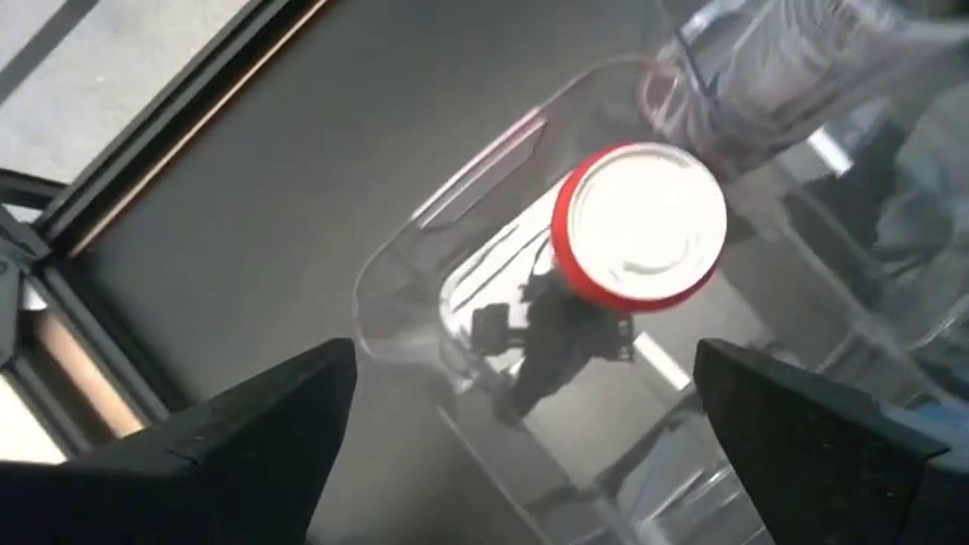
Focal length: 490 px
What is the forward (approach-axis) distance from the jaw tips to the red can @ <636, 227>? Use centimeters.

7.1

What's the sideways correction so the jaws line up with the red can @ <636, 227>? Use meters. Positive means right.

0.041

